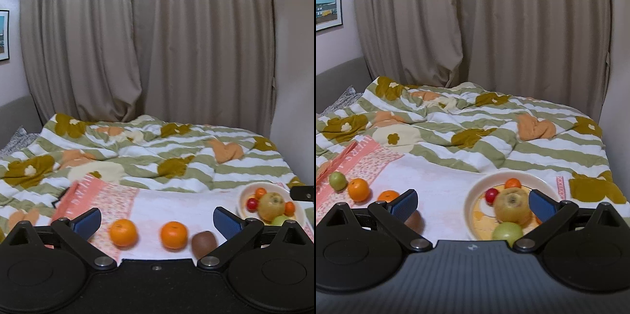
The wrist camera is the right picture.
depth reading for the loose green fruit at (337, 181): 37cm.
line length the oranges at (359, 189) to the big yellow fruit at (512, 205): 33cm.
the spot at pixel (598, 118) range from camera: 111cm.
